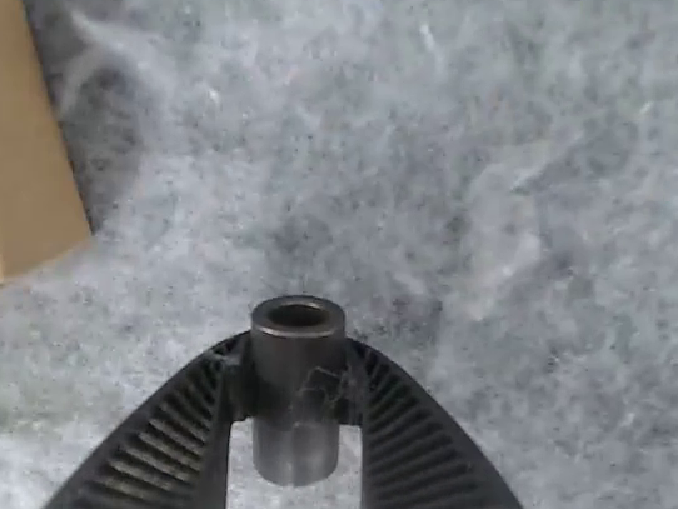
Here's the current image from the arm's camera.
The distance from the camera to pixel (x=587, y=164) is 13 centimetres.
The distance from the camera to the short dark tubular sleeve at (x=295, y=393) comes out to 11 centimetres.
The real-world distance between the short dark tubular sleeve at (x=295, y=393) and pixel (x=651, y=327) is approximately 8 centimetres.
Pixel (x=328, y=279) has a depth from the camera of 13 centimetres.
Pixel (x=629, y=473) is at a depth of 14 centimetres.
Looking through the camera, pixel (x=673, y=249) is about 13 centimetres away.
